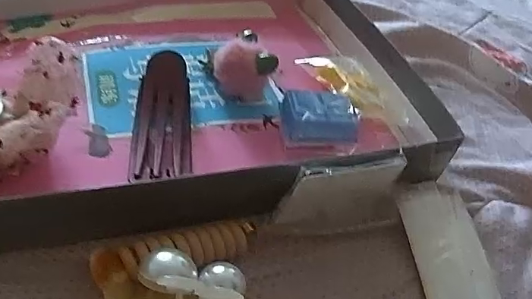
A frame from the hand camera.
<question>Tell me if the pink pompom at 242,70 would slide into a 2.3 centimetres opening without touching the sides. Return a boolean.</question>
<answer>False</answer>
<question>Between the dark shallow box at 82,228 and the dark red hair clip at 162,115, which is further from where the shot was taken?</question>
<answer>The dark red hair clip.</answer>
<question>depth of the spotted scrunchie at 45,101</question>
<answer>22.4 centimetres.</answer>
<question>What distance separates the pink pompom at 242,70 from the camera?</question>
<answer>27.1 centimetres.</answer>
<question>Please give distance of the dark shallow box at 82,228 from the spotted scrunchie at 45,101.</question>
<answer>7.1 centimetres.</answer>
